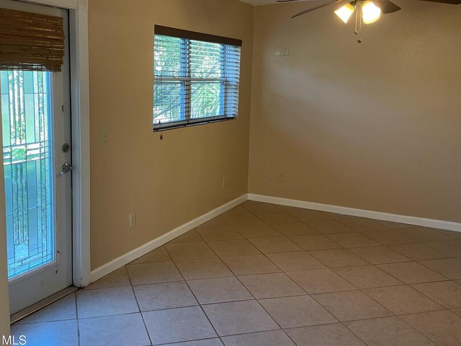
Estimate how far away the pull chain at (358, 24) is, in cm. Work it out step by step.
Edge pixels: (357, 5), (357, 42)
Actual span ≈ 27.1 cm
Apparent span = 42 − 5 = 37 px
Focal length ≈ 490 px
Depth = focal length × actual span / apparent span = 490 × 27.1 / 37 = 358.9 cm
